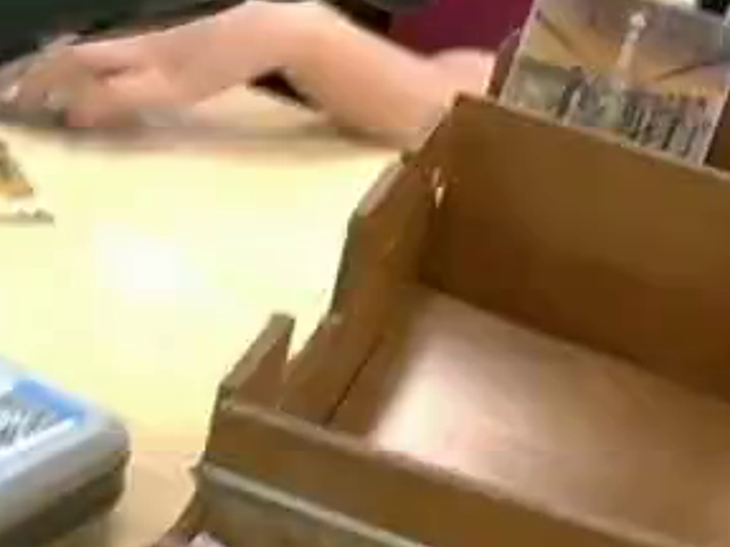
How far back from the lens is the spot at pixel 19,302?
38.3 centimeters.

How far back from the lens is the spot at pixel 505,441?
23.8 centimeters.

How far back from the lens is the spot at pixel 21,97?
57.5 centimeters.

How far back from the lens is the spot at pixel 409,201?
24.9 centimeters.

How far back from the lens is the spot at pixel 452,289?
27.3 centimeters.

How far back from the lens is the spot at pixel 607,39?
26.1 centimeters.

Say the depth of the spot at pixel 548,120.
24.8 centimeters.

